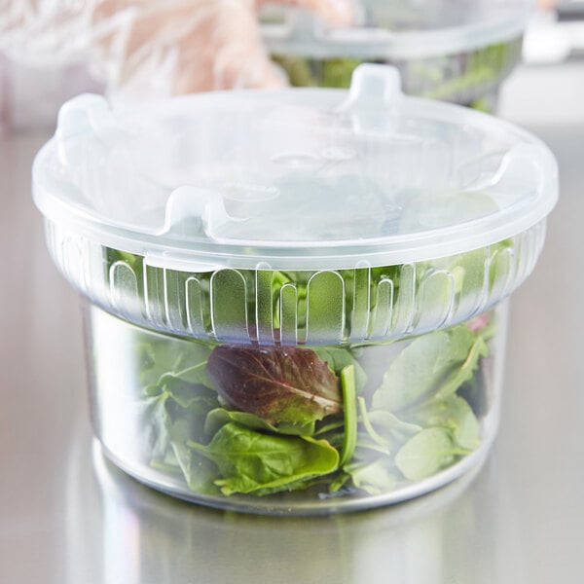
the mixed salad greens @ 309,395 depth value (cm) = 55
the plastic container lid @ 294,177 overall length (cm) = 19
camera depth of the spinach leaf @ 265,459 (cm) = 55
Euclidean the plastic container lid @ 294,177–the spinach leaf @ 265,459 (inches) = 4
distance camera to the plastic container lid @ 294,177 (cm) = 60
